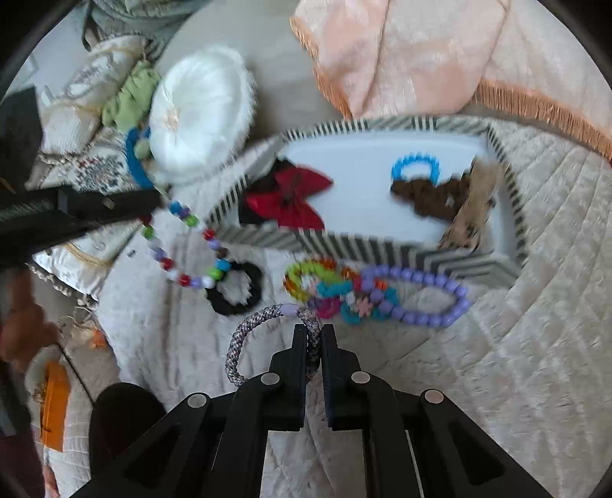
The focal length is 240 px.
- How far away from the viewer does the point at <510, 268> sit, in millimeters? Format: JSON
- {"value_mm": 110}
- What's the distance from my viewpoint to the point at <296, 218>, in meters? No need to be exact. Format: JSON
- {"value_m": 0.22}
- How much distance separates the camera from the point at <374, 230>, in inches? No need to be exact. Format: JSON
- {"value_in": 8}
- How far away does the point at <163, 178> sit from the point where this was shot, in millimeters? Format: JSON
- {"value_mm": 559}
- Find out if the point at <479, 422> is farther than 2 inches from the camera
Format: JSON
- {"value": true}
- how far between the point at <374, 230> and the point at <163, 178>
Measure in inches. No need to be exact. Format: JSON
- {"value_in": 25}
